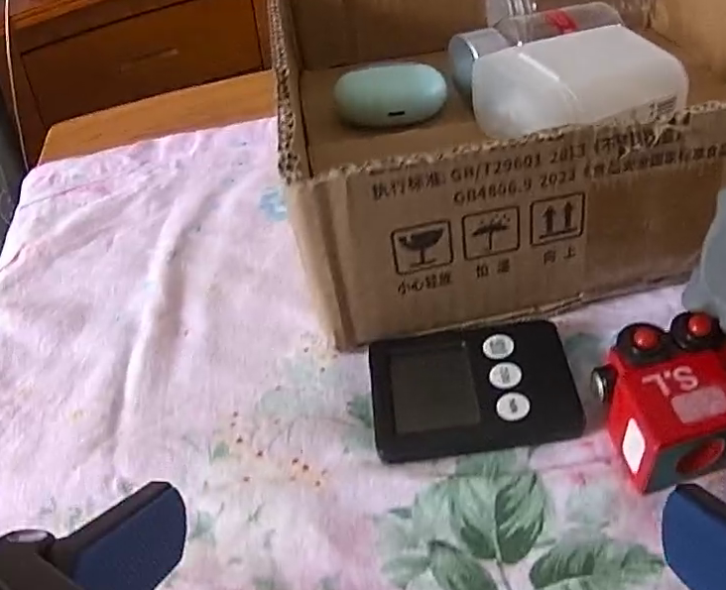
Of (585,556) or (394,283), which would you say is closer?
(585,556)

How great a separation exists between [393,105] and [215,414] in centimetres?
18.4

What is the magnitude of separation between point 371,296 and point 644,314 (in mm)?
106

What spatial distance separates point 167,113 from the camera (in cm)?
46.3

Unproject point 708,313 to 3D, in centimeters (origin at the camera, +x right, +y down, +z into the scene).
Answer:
(10.5, 0.5, 20.9)

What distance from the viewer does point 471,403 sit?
0.241m

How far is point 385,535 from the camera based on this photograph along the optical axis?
0.216 m

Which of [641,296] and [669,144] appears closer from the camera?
[669,144]

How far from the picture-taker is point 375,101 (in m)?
0.364

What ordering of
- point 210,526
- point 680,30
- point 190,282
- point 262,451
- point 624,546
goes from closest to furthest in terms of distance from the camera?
point 624,546, point 210,526, point 262,451, point 190,282, point 680,30

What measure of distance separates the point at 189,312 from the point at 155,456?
0.247 ft

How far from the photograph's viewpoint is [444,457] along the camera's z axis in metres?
0.235

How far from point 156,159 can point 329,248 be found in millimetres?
211

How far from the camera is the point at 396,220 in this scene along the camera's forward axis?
0.784 feet

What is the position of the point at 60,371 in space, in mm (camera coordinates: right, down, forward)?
(-127, 31, 291)

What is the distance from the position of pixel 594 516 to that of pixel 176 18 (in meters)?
1.058

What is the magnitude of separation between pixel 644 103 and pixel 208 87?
0.970ft

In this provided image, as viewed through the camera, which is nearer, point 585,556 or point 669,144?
point 585,556

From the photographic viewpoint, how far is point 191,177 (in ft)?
1.280

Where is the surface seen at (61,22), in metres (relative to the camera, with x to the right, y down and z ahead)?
(-0.457, -0.408, 0.996)

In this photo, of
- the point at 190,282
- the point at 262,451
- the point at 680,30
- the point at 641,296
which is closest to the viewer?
the point at 262,451

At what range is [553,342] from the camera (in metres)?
0.256

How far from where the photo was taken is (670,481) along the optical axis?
0.208 m
